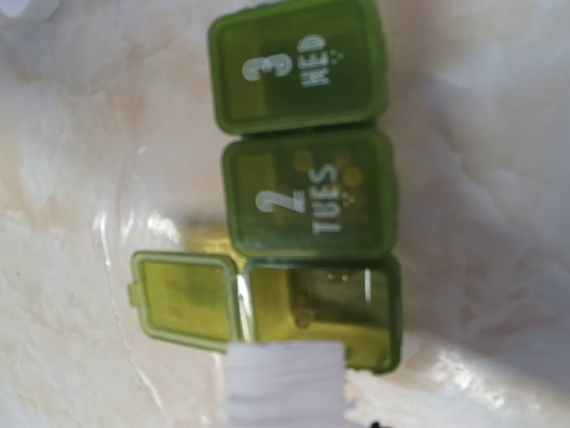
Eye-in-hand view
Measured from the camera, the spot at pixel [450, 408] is 120 millimeters away.
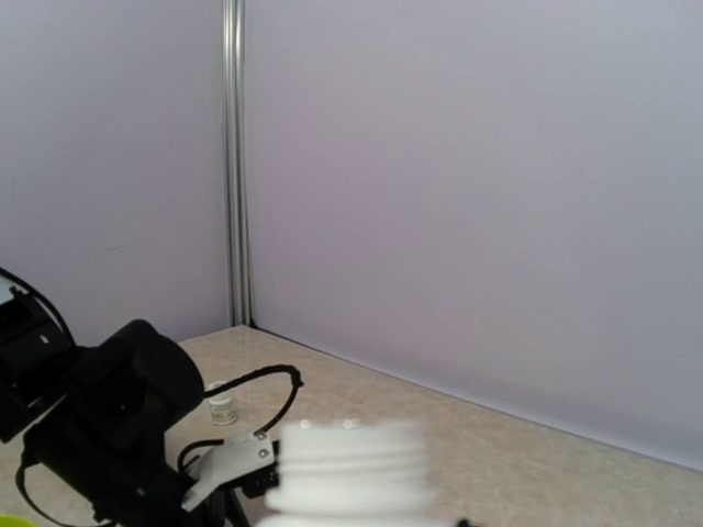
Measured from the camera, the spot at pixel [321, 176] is 927 millimeters away.
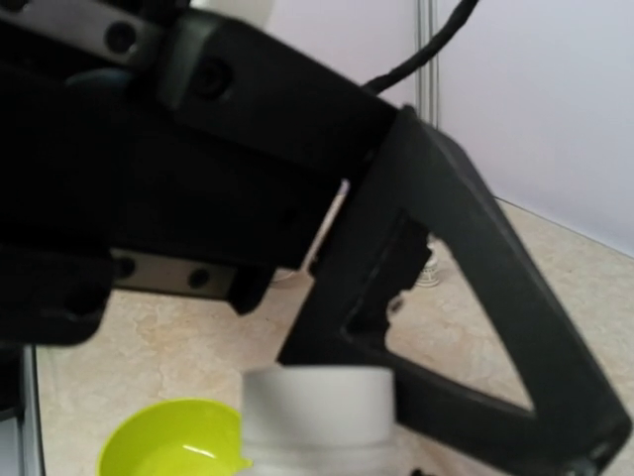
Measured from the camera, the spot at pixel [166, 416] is 373 millimeters away.
